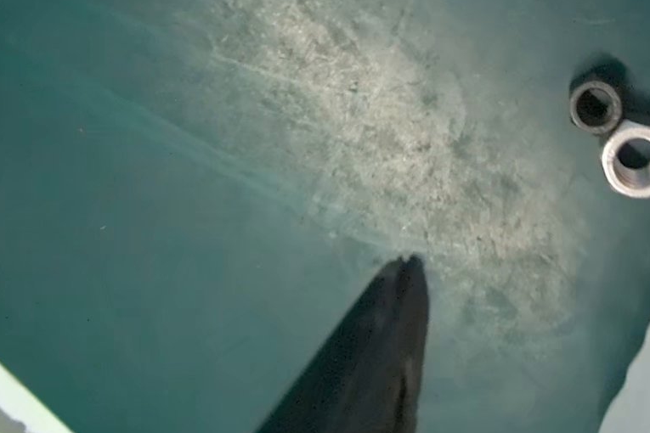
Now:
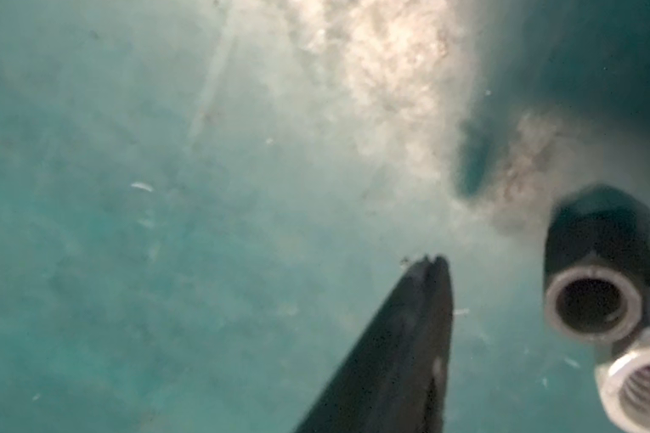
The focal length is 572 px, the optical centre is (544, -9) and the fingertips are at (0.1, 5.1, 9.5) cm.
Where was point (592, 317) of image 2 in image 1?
[596, 115]
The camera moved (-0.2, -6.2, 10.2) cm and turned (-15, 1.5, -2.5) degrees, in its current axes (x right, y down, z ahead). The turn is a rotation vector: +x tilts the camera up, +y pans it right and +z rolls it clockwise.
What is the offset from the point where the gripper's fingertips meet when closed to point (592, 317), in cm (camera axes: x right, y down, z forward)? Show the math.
In image 1: (596, 115)
Lens distortion: small
Corrected for the turn = (596, 115) rotated by (15, -1.5, 2.5) degrees = (578, -35)
Disparity in y = -35 - 317 = -352 px
Pixels from centre = -35 - (-9) = -26 px
Depth = (focal length * move down - pixels from centre * move ahead) / disparity = (572 * (-6.2) - (-26) * 10.2) / (-352) = (-3546.4 - (-265.2)) / (-352) = -3281.2 / (-352) = 9.3 cm
Right of the camera ~ 0.8 cm
Down from the camera ~ 5.0 cm
From the fingertips = (right, down, depth) - fingertips = (0.8, 5.0, 9.3) - (0.1, 5.1, 9.5) = (0.7, -0.1, -0.2) cm
Would closing now pinch that exact spot? yes
